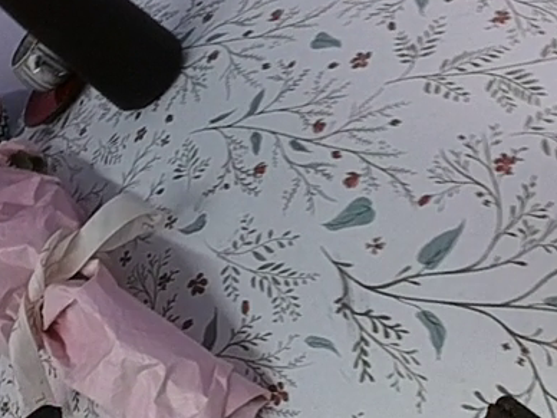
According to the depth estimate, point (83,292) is 0.291 m from the camera.
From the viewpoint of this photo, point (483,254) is 0.238 m away.
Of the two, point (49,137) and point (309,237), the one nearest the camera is point (309,237).
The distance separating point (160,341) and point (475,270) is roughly 0.180 m.
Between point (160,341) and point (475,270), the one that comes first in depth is point (475,270).
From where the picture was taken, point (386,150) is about 0.300 m away.
